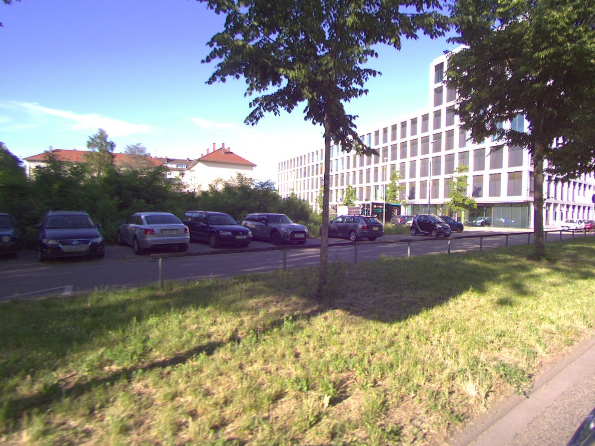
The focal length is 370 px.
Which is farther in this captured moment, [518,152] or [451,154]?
[451,154]

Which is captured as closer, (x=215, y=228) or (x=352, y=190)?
(x=215, y=228)

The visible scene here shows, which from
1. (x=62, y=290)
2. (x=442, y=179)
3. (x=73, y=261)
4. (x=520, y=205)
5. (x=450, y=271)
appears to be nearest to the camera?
(x=62, y=290)

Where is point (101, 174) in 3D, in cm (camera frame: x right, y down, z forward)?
(-1363, -331, 2649)

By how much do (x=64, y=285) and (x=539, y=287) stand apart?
9.68 meters

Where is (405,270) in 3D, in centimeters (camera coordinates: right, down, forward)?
(255, 107, 857)

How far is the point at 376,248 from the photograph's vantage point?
662 inches

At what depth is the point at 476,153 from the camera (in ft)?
160

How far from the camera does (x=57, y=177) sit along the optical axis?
18.5m

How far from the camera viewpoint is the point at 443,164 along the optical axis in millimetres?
53891

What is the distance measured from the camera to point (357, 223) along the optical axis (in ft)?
67.5

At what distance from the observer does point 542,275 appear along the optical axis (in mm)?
8490

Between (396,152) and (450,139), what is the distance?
11439 mm

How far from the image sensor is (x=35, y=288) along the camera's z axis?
758cm

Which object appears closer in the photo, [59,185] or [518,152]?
[59,185]

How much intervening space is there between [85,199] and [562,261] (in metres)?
21.6

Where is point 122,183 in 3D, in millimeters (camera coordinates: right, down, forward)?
(-10580, -2304, 22941)

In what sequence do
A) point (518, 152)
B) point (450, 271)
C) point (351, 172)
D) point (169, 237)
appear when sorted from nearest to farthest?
1. point (450, 271)
2. point (169, 237)
3. point (518, 152)
4. point (351, 172)

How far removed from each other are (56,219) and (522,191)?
4581 centimetres

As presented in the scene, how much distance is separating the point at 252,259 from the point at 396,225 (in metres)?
19.5

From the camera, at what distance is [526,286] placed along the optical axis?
7.04 metres

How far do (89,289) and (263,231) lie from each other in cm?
1129

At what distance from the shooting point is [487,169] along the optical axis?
1834 inches
